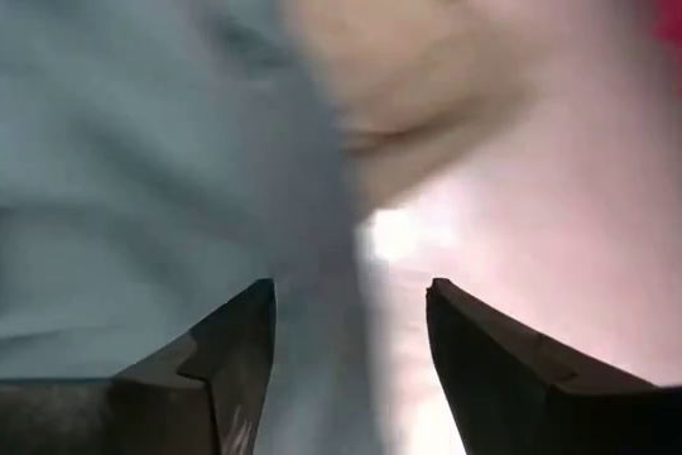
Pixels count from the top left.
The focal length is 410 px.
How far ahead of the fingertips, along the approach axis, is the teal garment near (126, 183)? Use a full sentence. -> In the pointing direction, the distance still to close between the jaws and the teal garment near (126, 183) is 86mm.
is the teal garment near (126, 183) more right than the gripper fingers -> no
